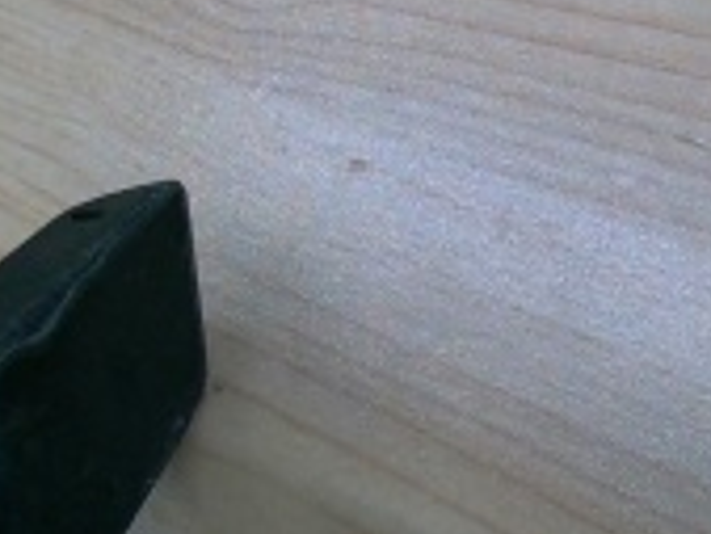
**Question:** How far does the camera sit from the surface at [178, 372], in mm? Answer in JSON.
**Answer:** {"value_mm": 95}

**Question:** Would you say the surface at [607, 477] or the surface at [119, 157] is farther from the camera? Answer in JSON.
**Answer:** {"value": "surface at [119, 157]"}

**Question:** At what distance from the camera does the surface at [140, 401] appear, in mm? Answer in JSON.
**Answer:** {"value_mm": 83}

